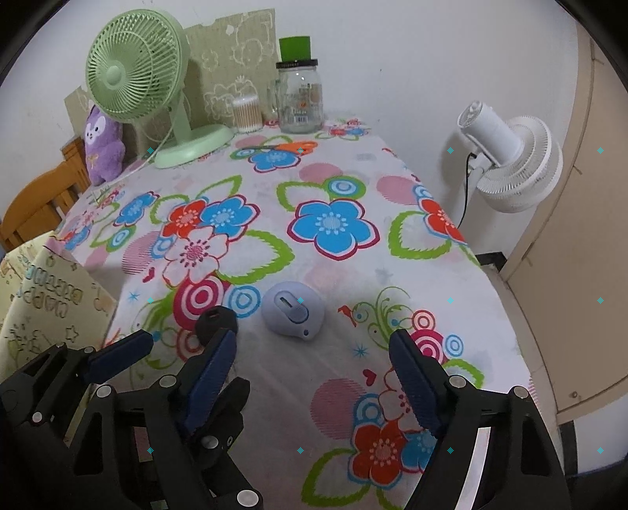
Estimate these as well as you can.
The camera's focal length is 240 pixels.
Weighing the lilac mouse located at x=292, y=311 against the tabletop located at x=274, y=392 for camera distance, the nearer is the tabletop.
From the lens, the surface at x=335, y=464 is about 99 mm away.
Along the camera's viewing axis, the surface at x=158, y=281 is 188 mm out.
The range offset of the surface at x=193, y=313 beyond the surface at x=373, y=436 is 57 mm.
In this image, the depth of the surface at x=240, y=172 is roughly 299 mm.
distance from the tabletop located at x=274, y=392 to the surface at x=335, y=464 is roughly 56 mm
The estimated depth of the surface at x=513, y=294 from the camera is 923 mm.
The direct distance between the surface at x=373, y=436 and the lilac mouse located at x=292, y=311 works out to 92 mm.
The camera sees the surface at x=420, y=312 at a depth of 155 mm.
